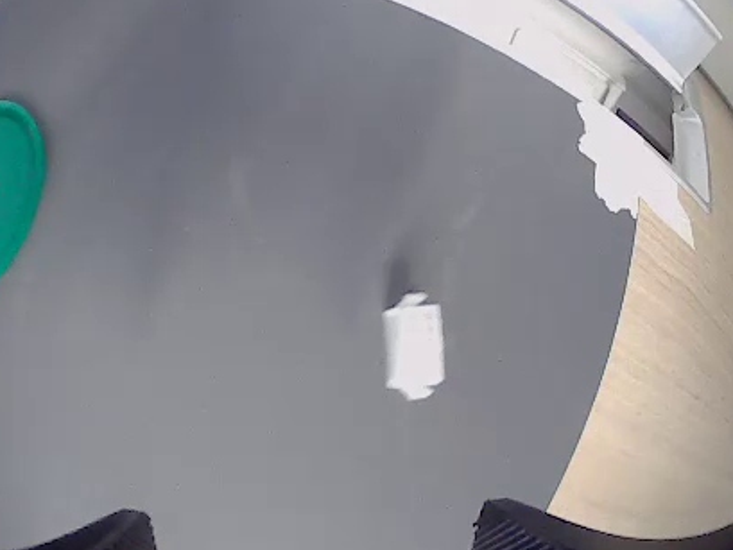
Find the real distance, not the image one, between the point at [27, 72] and the point at [520, 450]. Reply in plain English.
Between the point at [27, 72] and the point at [520, 450], the distance is 260 mm.

Looking at this photo, what's the depth of the point at [27, 72]? Reply in plain English.
The point at [27, 72] is at a depth of 155 mm.

How far into the scene is the point at [382, 6], counting from the camera? Reply in plain English.
The distance from the camera to the point at [382, 6] is 188 mm.

For this photo, is the point at [520, 450] or the point at [513, 60] closer to the camera? Reply in plain English.
In this photo, of the point at [520, 450] and the point at [513, 60], the one closer to the camera is the point at [520, 450].

Now find how far the point at [574, 260] is from the point at [694, 292]. Reply in plain English.
Between the point at [694, 292] and the point at [574, 260], the distance is 95 mm.

i need the depth for the point at [694, 292]
Reply in plain English.
The camera sees the point at [694, 292] at a depth of 198 mm.

Camera distance of the point at [574, 260]? Reply in plain English.
In this image, the depth of the point at [574, 260] is roughly 183 mm.

Kindly provide the distance between the point at [513, 60] and the point at [382, 6]. Reply in plain English.
The estimated distance from the point at [382, 6] to the point at [513, 60] is 62 mm.

